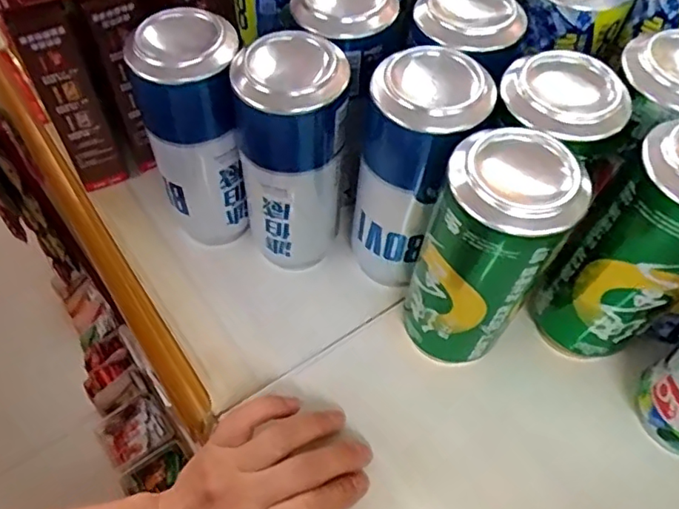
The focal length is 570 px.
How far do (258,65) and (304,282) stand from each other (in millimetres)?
171

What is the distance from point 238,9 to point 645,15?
25.0 centimetres

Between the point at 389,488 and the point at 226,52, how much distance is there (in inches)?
10.92

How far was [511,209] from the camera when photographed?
0.27 metres

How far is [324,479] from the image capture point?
0.32 meters

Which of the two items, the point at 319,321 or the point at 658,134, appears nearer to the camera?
the point at 658,134

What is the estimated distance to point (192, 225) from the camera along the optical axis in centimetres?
41.5

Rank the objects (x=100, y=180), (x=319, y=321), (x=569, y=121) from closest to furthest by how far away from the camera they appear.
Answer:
(x=569, y=121)
(x=319, y=321)
(x=100, y=180)

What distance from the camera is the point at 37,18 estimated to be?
34.1 cm

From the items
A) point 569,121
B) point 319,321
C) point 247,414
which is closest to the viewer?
point 569,121

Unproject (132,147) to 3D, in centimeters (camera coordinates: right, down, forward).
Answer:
(-17.1, -8.9, 46.0)

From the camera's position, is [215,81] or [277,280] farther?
[277,280]

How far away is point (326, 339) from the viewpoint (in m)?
0.40

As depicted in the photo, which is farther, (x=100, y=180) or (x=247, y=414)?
(x=100, y=180)

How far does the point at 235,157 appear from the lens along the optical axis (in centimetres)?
36.6

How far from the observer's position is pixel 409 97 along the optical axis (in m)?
0.30

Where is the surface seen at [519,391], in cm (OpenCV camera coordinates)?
(11.9, 9.1, 38.9)

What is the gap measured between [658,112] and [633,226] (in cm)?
6.2

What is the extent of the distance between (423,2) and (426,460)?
0.28 metres

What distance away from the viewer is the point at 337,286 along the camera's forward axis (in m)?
0.42

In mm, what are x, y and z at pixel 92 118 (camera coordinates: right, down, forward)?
(-185, -102, 414)

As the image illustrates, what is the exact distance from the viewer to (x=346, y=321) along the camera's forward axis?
1.325ft

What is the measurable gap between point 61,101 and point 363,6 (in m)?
0.22
